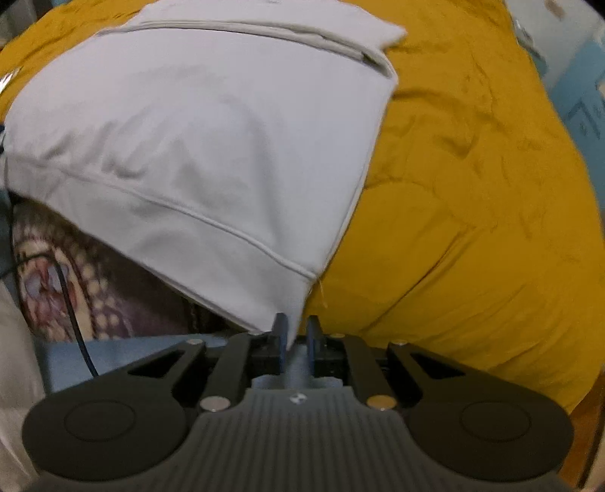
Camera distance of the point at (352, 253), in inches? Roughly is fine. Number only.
8
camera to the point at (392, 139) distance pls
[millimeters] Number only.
255
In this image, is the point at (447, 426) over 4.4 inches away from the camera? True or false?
false
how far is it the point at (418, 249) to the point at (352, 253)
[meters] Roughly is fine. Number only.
0.06
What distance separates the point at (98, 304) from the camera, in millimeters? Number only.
239
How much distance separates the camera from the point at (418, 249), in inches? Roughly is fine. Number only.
8
